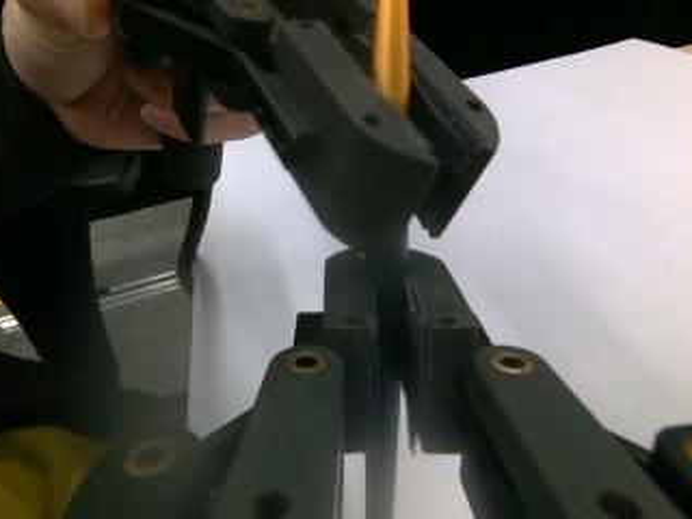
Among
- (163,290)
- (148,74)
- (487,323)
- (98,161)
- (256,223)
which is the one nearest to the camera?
(148,74)

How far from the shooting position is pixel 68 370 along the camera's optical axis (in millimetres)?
369

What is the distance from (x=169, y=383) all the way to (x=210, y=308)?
94.1 cm

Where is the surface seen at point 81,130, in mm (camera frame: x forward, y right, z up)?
(190, -109, 53)

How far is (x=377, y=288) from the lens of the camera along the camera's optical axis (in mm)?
92

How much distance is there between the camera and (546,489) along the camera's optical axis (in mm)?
48

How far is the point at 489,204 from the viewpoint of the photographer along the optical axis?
1.076 feet

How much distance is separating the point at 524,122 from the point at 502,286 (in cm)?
21.1

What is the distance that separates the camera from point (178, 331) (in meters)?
1.248

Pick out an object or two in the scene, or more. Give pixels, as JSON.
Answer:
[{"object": "black shaft", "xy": [383, 325]}]

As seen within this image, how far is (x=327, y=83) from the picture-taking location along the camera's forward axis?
0.250 feet

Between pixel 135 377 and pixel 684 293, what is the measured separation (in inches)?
46.37

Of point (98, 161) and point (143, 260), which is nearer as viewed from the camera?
point (98, 161)

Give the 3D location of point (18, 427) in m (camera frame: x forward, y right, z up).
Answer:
(0.328, -0.233, -0.119)

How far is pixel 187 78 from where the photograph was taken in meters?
0.117

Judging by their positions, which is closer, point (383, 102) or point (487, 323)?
point (383, 102)

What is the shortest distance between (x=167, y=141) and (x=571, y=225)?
9.57 inches

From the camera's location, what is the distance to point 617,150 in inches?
14.07
